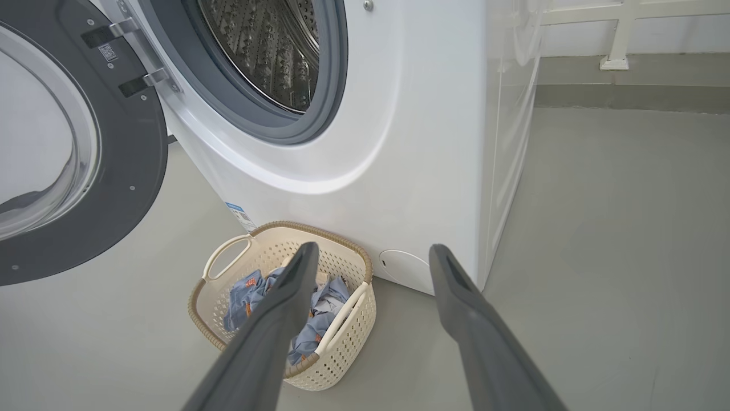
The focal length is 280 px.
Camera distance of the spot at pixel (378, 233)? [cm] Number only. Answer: 41.7
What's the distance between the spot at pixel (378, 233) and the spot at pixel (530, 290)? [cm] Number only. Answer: 26.4
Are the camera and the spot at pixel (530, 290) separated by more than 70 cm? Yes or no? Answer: No
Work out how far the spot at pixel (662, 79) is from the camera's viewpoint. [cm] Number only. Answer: 68.3
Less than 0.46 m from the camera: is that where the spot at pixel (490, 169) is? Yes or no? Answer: Yes
